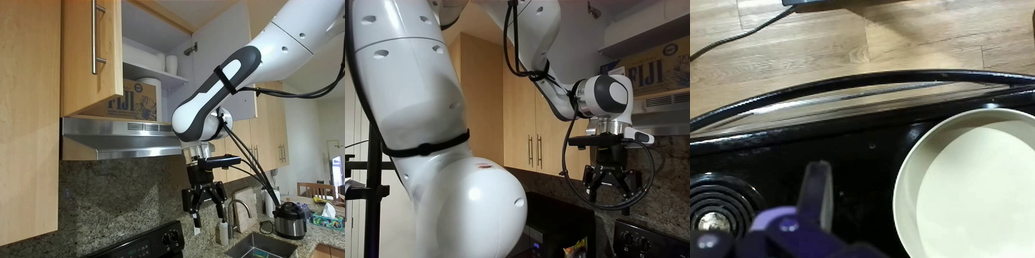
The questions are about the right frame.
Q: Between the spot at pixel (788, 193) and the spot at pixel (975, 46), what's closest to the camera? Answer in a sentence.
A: The spot at pixel (788, 193) is nearer.
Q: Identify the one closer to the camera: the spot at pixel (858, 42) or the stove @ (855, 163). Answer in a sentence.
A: The stove @ (855, 163) is closest.
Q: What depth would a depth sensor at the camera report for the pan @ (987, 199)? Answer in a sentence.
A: The camera is 719 millimeters from the pan @ (987, 199).
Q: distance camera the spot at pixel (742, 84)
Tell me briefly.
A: Roughly 1625 millimeters.
